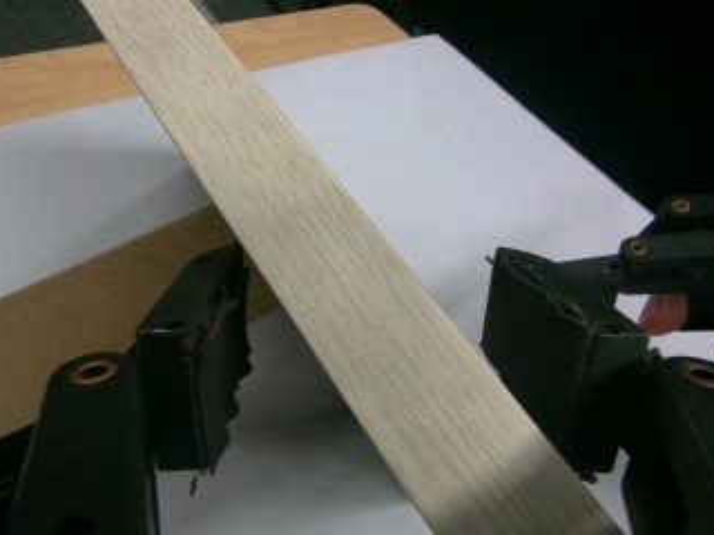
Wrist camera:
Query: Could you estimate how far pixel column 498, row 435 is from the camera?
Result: roughly 7.2 centimeters
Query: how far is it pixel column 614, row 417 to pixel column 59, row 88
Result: roughly 41.8 centimeters
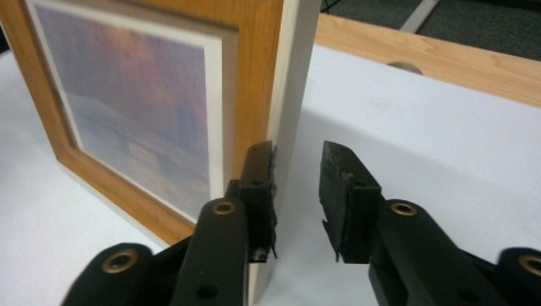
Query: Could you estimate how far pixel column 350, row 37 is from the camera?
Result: roughly 38.5 centimeters
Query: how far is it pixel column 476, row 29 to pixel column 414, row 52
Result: roughly 127.0 centimeters
